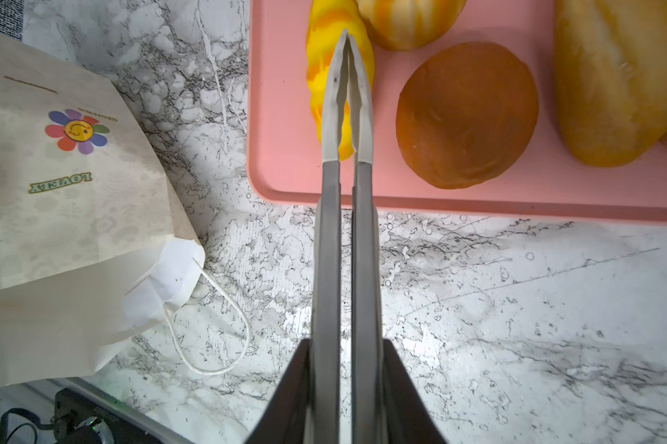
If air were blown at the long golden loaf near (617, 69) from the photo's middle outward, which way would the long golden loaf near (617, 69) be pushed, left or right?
right
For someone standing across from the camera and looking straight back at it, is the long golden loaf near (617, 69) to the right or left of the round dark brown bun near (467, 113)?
left
